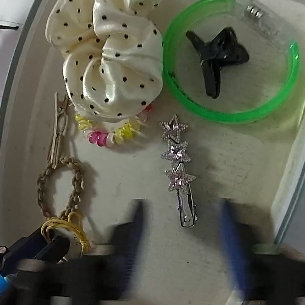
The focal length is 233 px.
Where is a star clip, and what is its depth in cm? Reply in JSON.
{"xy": [177, 159], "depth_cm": 13.1}
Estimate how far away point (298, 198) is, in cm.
9.2
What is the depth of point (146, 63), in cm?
11.1
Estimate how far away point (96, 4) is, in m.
0.097
